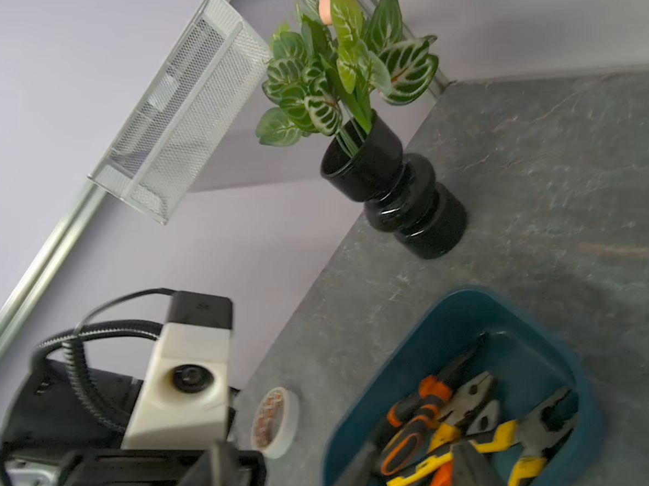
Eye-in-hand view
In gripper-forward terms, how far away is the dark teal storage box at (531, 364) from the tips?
19.0 centimetres.
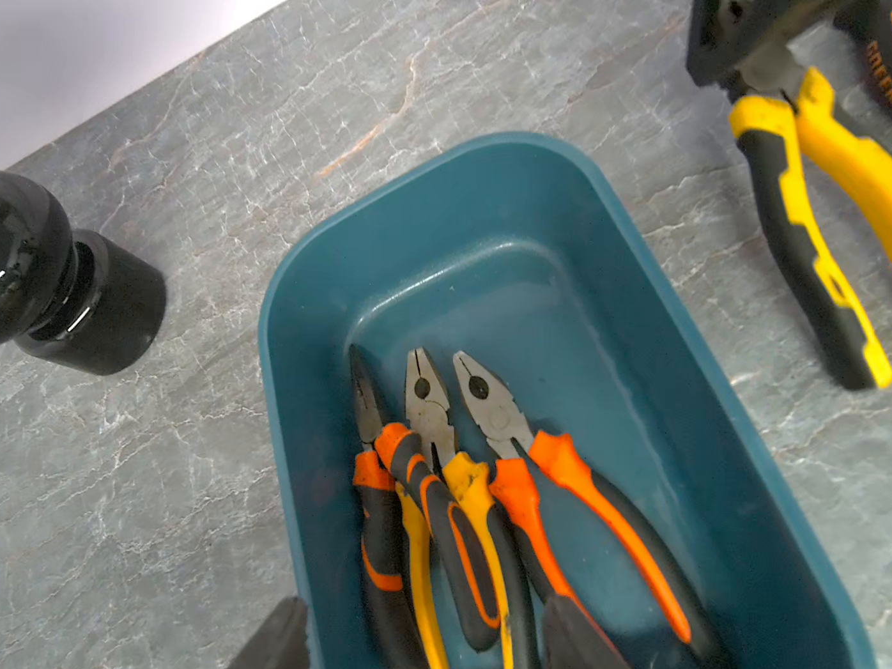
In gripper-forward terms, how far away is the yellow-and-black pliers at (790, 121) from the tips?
13.0 centimetres.
